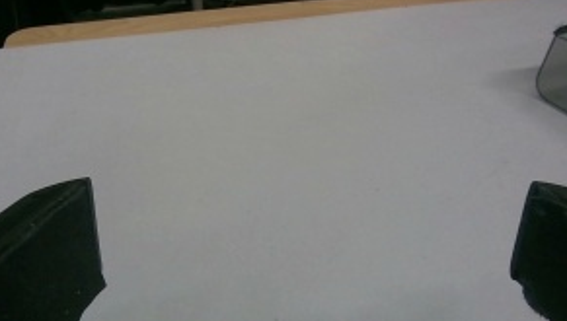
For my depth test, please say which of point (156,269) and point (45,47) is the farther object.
point (45,47)
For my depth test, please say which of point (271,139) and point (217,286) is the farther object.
point (271,139)
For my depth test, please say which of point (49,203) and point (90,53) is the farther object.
point (90,53)
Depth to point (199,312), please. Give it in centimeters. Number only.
17
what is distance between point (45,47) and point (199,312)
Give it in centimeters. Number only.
29
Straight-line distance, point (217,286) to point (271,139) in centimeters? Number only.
11
